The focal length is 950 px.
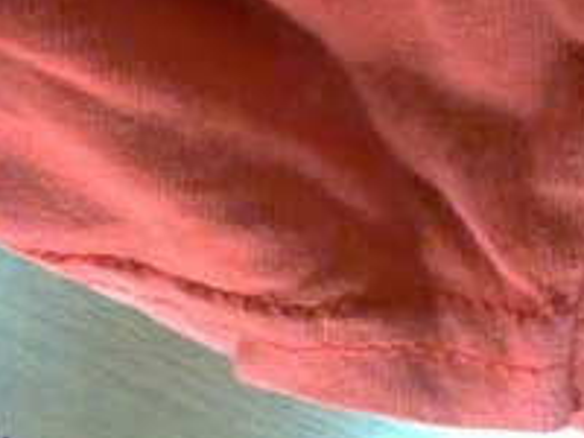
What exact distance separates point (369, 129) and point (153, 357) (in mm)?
104

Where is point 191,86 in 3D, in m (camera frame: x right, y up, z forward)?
(-0.010, 0.013, 0.092)

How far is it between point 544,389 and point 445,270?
0.02m

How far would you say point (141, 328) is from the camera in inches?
7.13

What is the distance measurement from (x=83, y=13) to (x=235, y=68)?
15 millimetres

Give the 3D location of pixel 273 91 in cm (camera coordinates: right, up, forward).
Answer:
(-0.2, 1.3, 9.3)

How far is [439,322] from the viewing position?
4.01 inches

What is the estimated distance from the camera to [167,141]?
0.10m

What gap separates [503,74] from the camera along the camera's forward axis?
0.08 m

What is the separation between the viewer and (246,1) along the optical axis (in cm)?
9.2

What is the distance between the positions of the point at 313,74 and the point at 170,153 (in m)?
0.02

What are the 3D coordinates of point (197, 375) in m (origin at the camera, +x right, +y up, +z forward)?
(-0.018, -0.029, 0.186)

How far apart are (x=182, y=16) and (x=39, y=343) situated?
121mm

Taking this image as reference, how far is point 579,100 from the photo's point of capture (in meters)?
0.08

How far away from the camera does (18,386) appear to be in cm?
21.4

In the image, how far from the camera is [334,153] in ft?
0.31

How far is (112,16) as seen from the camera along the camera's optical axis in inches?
3.56
